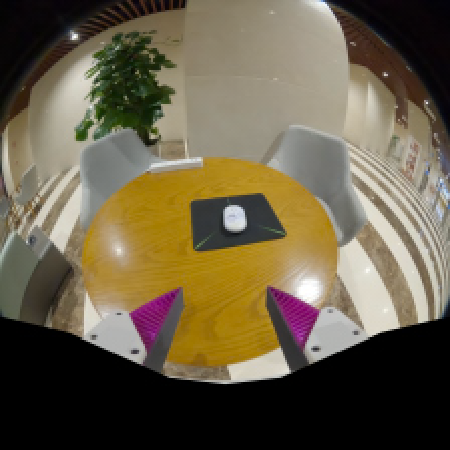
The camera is 34.5 centimetres above the table.
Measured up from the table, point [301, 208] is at 0.0 centimetres.
